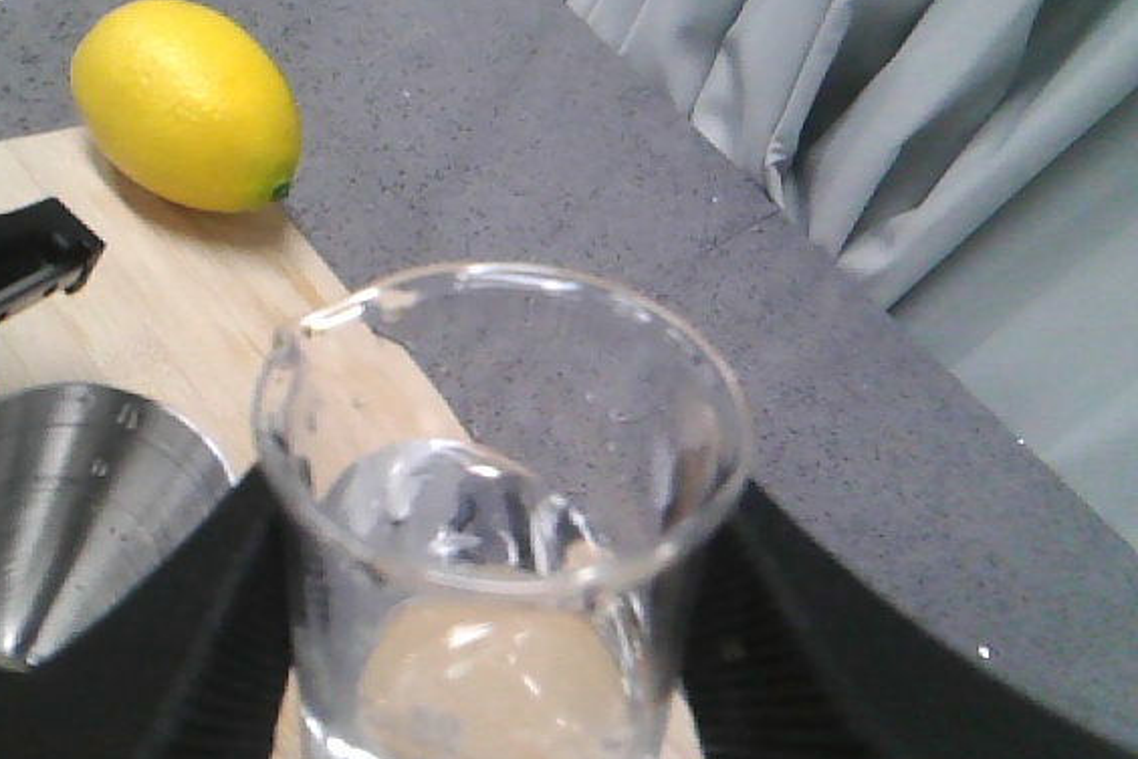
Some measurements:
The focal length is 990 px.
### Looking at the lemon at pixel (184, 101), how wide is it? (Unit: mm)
approx. 83 mm

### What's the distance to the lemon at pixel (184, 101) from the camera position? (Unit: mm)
approx. 323 mm

